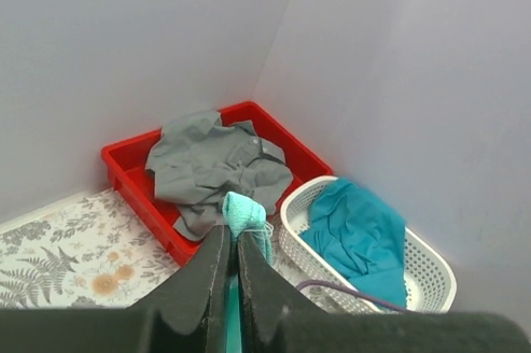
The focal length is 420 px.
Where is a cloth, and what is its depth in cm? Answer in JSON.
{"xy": [357, 233], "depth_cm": 90.9}
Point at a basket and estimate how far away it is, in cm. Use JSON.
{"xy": [429, 276], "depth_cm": 88.1}
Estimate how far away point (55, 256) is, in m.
0.722
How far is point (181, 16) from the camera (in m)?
0.736
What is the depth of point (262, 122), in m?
1.055
